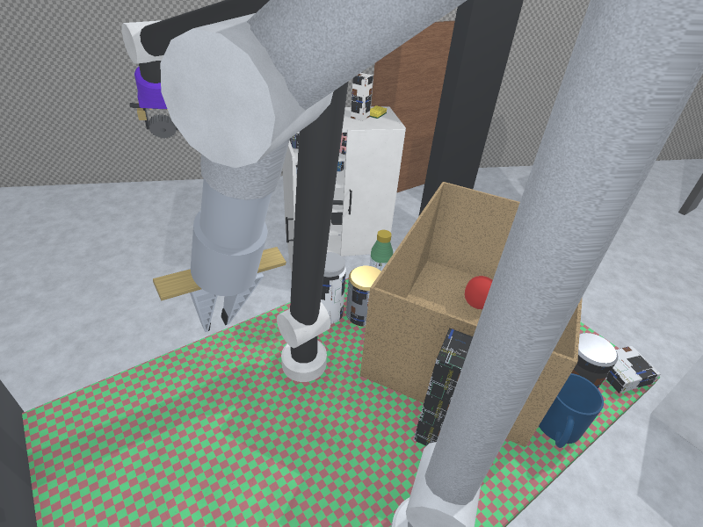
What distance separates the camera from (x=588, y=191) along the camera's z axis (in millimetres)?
220

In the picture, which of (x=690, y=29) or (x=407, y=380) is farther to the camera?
(x=407, y=380)

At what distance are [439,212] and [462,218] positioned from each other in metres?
0.053

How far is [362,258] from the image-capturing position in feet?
8.205

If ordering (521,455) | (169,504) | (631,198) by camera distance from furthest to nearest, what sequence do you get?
(521,455) → (169,504) → (631,198)

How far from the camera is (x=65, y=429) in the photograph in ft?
2.233

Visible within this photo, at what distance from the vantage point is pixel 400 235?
2.706 metres

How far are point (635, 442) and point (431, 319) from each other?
1.580m

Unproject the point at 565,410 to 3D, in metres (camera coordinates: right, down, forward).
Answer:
(0.336, 0.231, 0.673)

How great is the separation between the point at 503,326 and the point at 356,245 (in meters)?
2.185

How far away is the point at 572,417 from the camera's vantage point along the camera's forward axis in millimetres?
666

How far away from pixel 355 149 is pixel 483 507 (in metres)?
1.739

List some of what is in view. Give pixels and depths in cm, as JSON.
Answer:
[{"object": "box", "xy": [631, 371], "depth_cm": 80.1}, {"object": "gear", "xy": [162, 126], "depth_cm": 93.1}, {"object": "can", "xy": [359, 293], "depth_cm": 83.1}, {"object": "mug", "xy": [568, 418], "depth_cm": 66.8}]

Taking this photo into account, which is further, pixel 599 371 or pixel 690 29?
pixel 599 371

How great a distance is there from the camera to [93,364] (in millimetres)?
1824

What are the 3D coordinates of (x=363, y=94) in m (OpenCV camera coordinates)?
(0.057, -0.810, 2.052)

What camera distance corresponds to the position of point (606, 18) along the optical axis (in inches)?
7.27

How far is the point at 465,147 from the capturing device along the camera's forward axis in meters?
2.161
